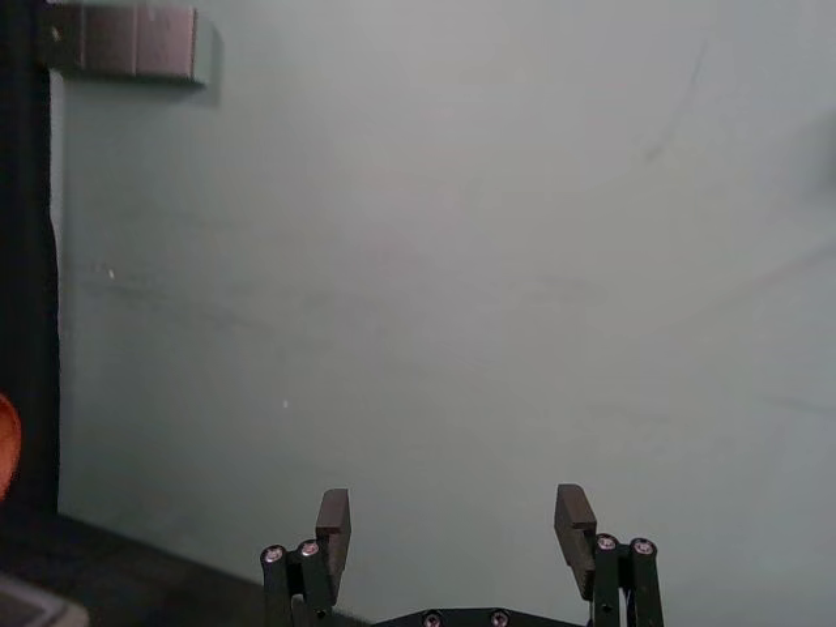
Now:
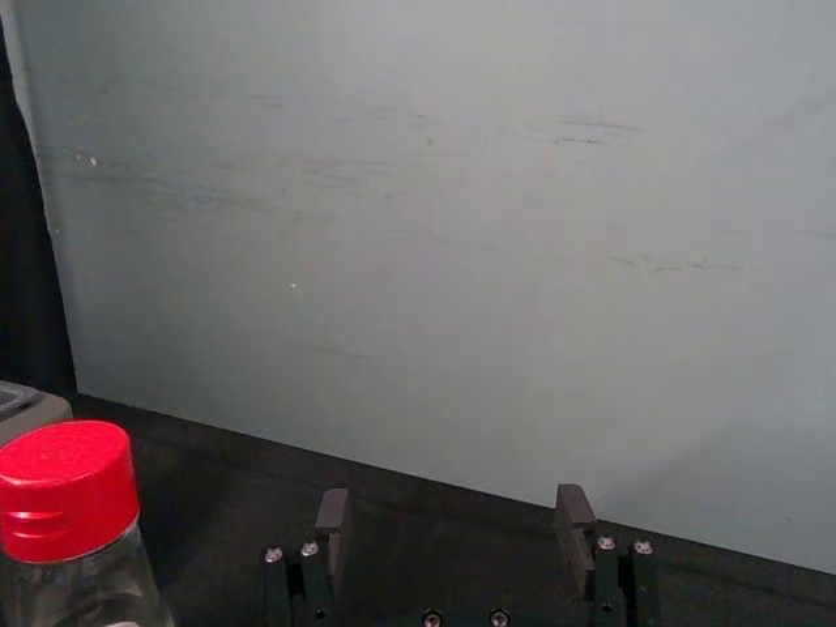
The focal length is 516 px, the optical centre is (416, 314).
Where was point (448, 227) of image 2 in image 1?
[433, 361]
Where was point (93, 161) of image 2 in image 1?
[111, 273]
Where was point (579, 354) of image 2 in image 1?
[553, 490]
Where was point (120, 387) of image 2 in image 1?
[104, 486]
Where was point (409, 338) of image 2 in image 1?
[391, 462]
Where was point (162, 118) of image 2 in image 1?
[179, 241]
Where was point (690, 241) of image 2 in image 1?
[656, 391]
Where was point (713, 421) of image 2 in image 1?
[683, 566]
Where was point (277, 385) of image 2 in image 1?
[260, 497]
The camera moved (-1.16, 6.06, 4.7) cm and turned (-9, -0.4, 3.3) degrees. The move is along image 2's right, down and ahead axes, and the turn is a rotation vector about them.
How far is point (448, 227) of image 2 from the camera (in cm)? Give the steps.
Same point in image 1: (433, 361)
Lens distortion: small
Without the rotation = (433, 361) rotated by (9, 0.4, -3.3) degrees = (437, 279)
Parallax in y = 279 − 227 = 52 px
Pixels from centre = 279 − 314 = -35 px
Depth = (focal length × move down − pixels from centre × move ahead) ÷ parallax = (516 × 6.06 − (-35) × 4.7) ÷ 52 = (3126.96 − (-164.5)) ÷ 52 = 3291.46 ÷ 52 = 63.3 cm
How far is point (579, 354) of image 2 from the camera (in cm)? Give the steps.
Same point in image 1: (553, 490)
Lens distortion: small
Without the rotation = (553, 490) rotated by (9, 0.4, -3.3) degrees = (559, 396)
Parallax in y = 396 − 354 = 42 px
Pixels from centre = 396 − 314 = 82 px
Depth = (focal length × move down − pixels from centre × move ahead) ÷ parallax = (516 × 6.06 − 82 × 4.7) ÷ 42 = (3126.96 − 385.4) ÷ 42 = 2741.56 ÷ 42 = 65.3 cm
